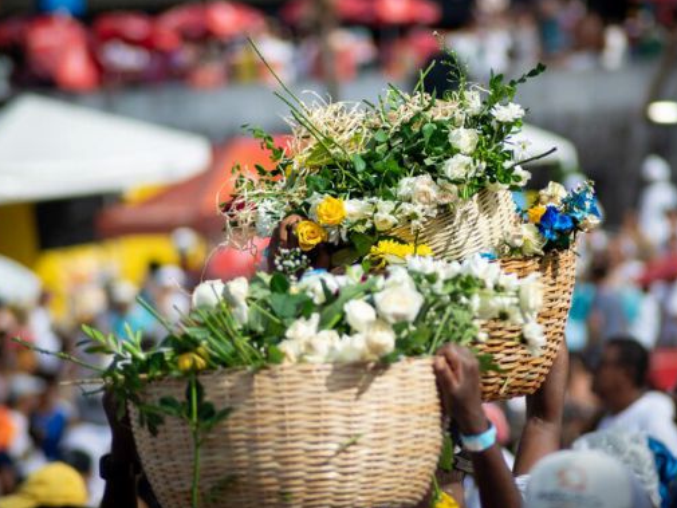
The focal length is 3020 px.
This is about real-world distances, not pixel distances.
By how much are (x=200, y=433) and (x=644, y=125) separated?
36276mm

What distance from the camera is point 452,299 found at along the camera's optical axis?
22.6 ft

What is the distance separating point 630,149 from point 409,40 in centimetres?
676

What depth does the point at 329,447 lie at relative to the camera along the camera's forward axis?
6435mm

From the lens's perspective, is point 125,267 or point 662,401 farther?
point 125,267

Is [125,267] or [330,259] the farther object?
[125,267]

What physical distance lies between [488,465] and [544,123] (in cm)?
3558

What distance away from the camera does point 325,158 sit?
26.1 feet

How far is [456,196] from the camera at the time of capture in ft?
25.3

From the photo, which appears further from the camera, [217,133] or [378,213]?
[217,133]

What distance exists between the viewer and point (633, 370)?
1497 centimetres

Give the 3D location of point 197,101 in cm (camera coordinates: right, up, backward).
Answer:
(-208, 226, -4467)

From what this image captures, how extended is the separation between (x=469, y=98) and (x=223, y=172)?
25027 millimetres

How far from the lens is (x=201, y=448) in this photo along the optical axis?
6525mm

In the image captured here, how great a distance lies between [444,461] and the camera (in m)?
7.11

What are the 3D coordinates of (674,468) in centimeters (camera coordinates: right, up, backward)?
(136, -87, -1219)

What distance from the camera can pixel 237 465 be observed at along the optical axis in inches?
255

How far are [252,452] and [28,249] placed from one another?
118 ft

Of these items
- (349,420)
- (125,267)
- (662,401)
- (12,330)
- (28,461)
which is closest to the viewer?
(349,420)

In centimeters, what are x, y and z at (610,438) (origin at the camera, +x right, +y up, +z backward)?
(98, -66, -1085)

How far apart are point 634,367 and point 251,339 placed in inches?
332

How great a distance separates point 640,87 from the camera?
41.6 metres

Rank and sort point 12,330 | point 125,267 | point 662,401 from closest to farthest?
point 662,401, point 12,330, point 125,267
